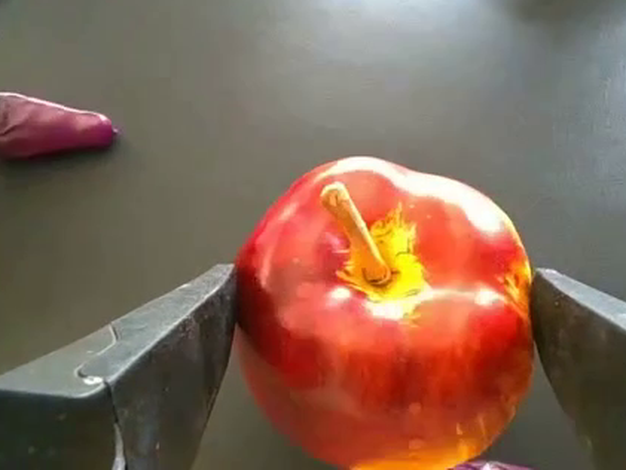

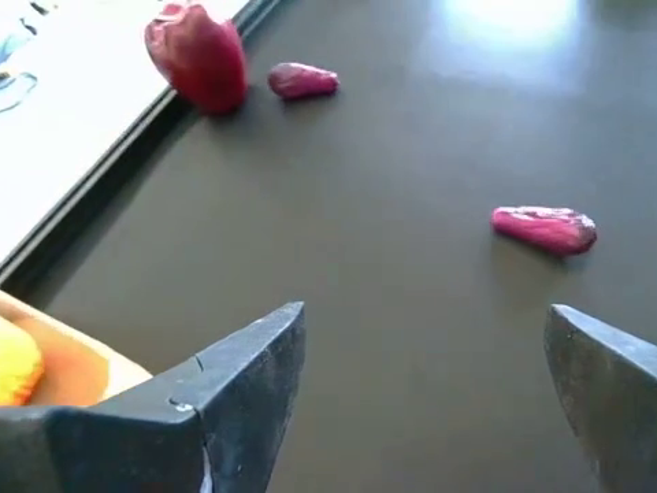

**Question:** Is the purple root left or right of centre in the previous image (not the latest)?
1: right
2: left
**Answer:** 2

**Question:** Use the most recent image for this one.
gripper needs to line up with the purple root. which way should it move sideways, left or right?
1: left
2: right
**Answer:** 2

